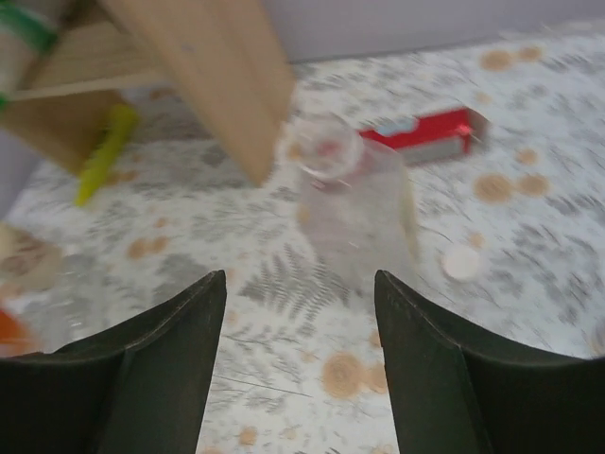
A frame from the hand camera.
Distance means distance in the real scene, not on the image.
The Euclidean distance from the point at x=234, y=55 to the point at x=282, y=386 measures 37 centimeters.
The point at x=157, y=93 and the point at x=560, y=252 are 77 centimeters apart.
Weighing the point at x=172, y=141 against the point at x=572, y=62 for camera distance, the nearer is the point at x=572, y=62.
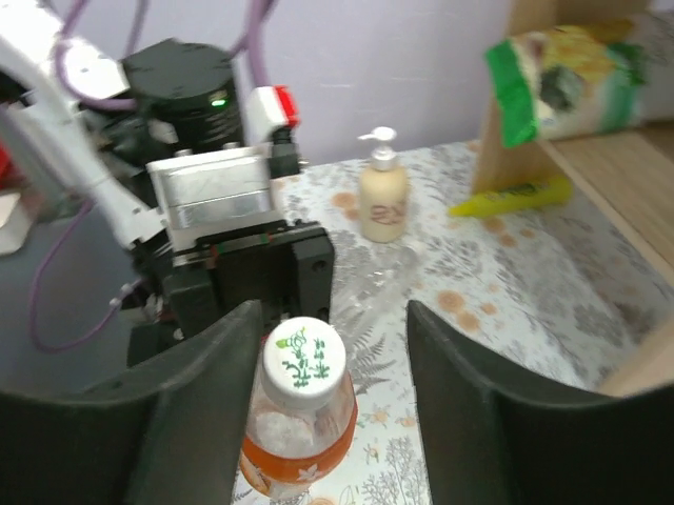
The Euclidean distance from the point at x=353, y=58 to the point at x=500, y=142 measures 30 centimeters.
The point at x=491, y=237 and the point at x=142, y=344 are 56 centimeters apart.
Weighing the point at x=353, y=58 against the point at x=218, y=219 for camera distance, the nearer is the point at x=218, y=219.
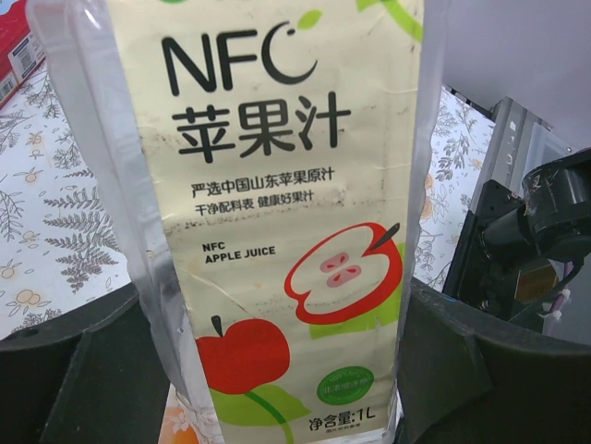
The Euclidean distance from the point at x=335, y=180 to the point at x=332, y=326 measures 4 centimeters.
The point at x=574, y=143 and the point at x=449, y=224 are 35 centimeters apart.
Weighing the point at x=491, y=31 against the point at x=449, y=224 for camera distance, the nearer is the point at x=449, y=224.
